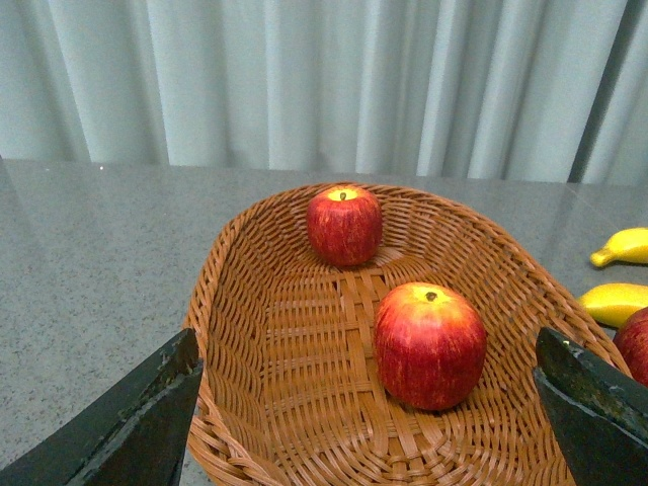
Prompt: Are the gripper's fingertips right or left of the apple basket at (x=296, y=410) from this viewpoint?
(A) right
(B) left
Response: (A) right

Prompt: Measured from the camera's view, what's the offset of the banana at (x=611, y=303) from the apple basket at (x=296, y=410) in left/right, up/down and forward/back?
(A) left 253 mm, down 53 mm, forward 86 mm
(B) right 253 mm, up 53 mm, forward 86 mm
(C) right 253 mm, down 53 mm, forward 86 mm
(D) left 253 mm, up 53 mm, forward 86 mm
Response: (B) right 253 mm, up 53 mm, forward 86 mm

